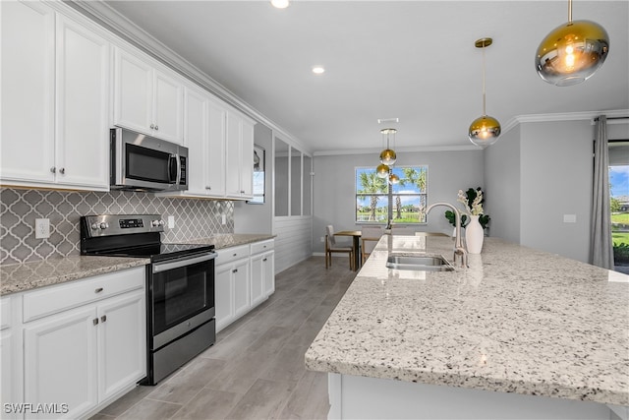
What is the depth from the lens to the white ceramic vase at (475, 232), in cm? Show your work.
Opposite edges: (475, 215), (473, 254)
Actual span parallel to the image plane ~ 28.4 cm
Span in the image = sqrt((475 - 473)**2 + (254 - 215)**2) = 39 px
Focal length ~ 330 px
Distance from the camera = focal length * actual span / span in the image = 330 * 28.4 / 39 = 240.3 cm
